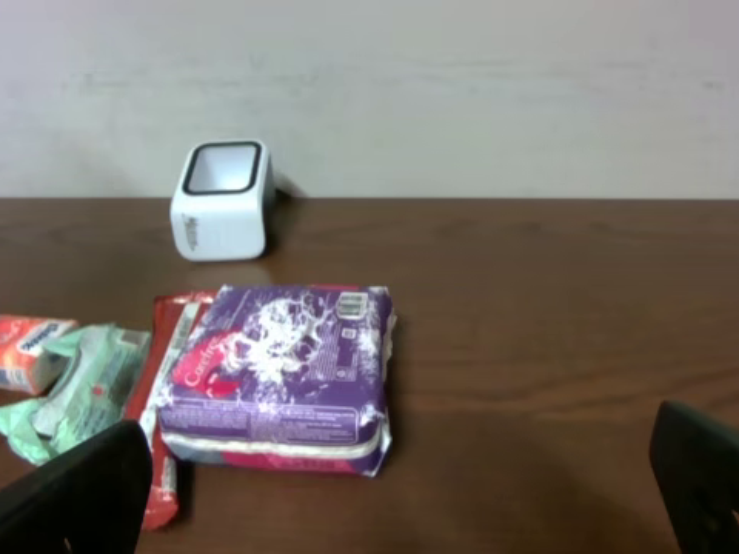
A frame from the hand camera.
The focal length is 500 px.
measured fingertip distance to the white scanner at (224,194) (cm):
41.4
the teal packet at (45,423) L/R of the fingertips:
left
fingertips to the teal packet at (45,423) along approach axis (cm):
13.7
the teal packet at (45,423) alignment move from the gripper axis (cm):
18.6 to the left, 11.3 down
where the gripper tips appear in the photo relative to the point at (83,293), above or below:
below
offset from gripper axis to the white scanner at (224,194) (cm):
15.5 to the left, 5.3 down
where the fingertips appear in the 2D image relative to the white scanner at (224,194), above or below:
below
